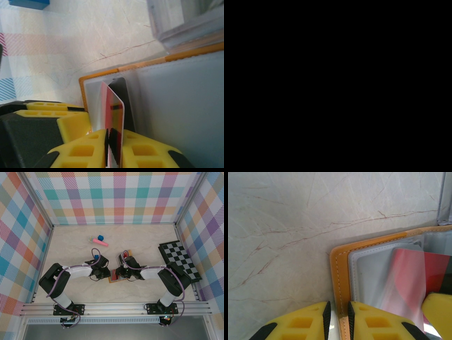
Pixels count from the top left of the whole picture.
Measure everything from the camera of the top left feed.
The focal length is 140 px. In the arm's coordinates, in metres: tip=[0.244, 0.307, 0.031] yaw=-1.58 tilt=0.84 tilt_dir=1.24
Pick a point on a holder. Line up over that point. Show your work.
Holder: at (175, 105)
Going straight down, the gripper lands at: (112, 136)
Gap right in the picture ≈ 0.031 m
Gap up in the picture ≈ 0.024 m
Picture right, in the arm's axes = (cos(yaw), sin(yaw)) = (cos(-1.58), sin(-1.58)) = (-0.009, -1.000)
Picture up, in the arm's axes = (-sin(yaw), cos(yaw)) = (1.000, -0.009)
Move = gap right × picture right + gap up × picture up = 0.031 × (-0.009, -1.000) + 0.024 × (1.000, -0.009) = (0.024, -0.031) m
New position = tip + move = (0.244, 0.307) + (0.024, -0.031) = (0.268, 0.276) m
Length of the move = √(0.024² + (-0.031)²) = 0.039 m
Lined up already (within 0.02 m)? 0.039 ≥ 0.02, so no
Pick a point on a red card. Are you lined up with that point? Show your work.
Red card: at (117, 112)
Going straight down, the gripper lands at: (112, 136)
Gap right in the picture ≈ 0.006 m
Gap up in the picture ≈ 0.020 m
Picture right, in the arm's axes = (cos(yaw), sin(yaw)) = (cos(-1.58), sin(-1.58)) = (-0.009, -1.000)
Picture up, in the arm's axes = (-sin(yaw), cos(yaw)) = (1.000, -0.009)
Move = gap right × picture right + gap up × picture up = 0.006 × (-0.009, -1.000) + 0.020 × (1.000, -0.009) = (0.020, -0.006) m
New position = tip + move = (0.244, 0.307) + (0.020, -0.006) = (0.264, 0.301) m
Length of the move = √(0.020² + (-0.006)²) = 0.021 m
Lined up (within 0.02 m)? 0.021 ≥ 0.02, so no
